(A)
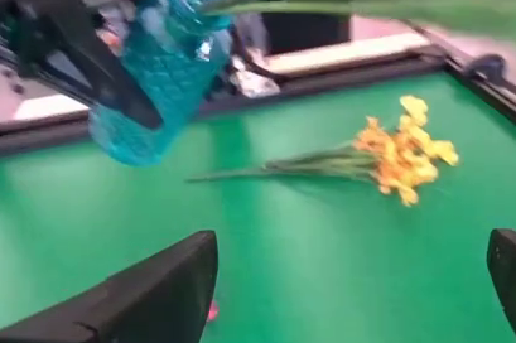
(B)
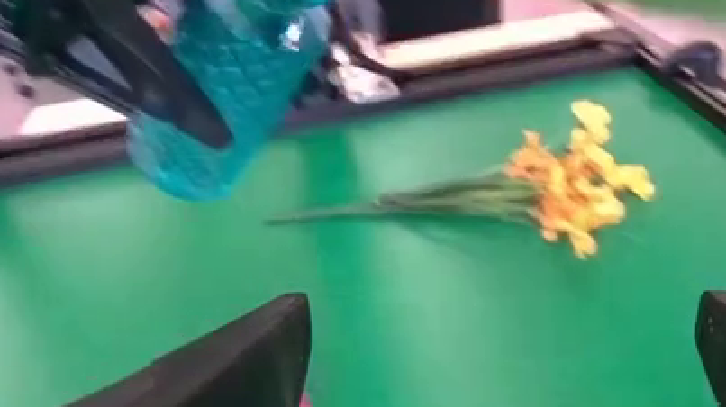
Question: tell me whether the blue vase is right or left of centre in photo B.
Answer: left

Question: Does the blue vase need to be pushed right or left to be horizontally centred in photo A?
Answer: right

